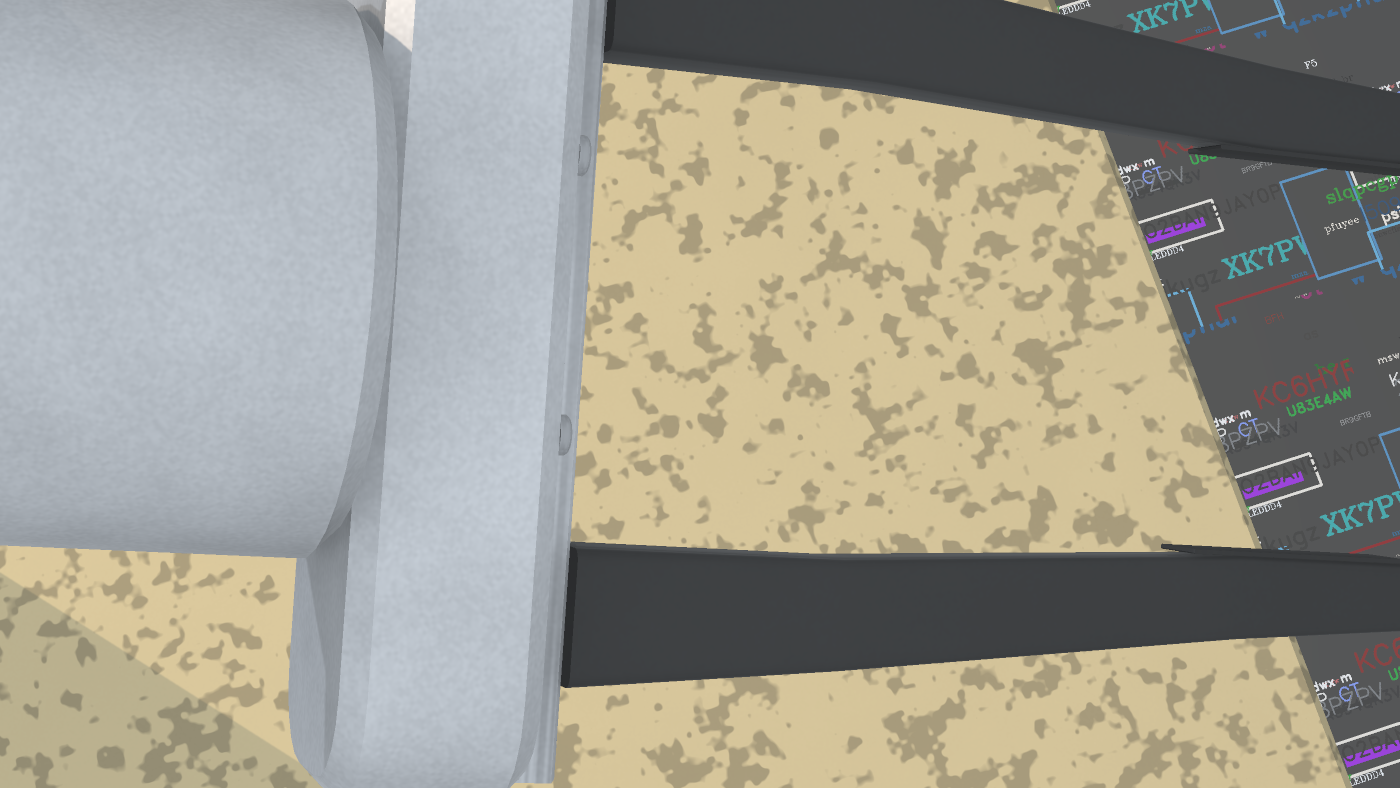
> Distance of the spot at <362, 184> from the lens? Measure in cm.
28.1 centimetres.
> I want to know how far the spot at <843, 668> is from the camera. Measure in cm.
33.1 centimetres.
> How far is the spot at <398, 208> from me, looking through this camera? Measure in cm.
29.7 centimetres.
